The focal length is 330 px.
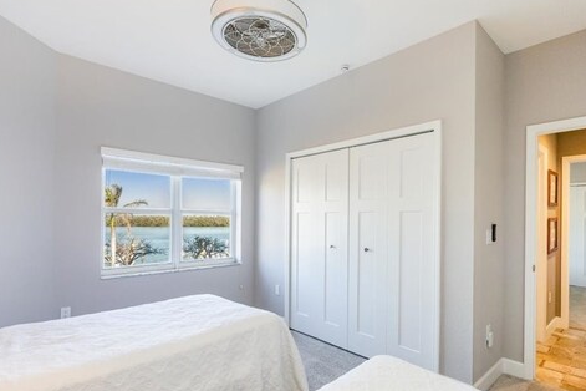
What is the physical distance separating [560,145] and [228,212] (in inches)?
155

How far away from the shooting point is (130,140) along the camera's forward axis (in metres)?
3.39

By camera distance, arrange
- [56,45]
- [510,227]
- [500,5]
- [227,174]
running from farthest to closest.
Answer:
[227,174] > [56,45] > [510,227] > [500,5]

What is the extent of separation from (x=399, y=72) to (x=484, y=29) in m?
0.65

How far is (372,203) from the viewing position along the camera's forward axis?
9.40 feet

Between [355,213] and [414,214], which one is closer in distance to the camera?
[414,214]

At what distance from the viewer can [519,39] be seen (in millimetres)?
2440

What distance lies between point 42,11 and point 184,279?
8.04 feet

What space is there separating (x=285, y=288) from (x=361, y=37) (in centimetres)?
260

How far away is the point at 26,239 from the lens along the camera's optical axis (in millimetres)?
2718

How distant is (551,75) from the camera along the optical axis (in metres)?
2.38

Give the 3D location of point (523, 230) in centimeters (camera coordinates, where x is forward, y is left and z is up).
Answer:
(243, -185, -29)

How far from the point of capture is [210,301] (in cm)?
240

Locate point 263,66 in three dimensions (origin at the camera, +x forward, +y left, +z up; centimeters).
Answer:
(315, 25, 115)

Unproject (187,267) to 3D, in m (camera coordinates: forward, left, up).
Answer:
(3.72, 1.14, -0.80)

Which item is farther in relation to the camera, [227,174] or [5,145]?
[227,174]

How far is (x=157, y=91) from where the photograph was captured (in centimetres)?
359

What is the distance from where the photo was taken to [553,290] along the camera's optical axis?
335 centimetres

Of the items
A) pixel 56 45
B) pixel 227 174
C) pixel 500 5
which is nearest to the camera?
pixel 500 5

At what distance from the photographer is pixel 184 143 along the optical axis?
12.2 feet

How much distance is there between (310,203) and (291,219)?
0.34 metres

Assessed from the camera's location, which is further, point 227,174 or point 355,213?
point 227,174

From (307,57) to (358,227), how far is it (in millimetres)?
1541
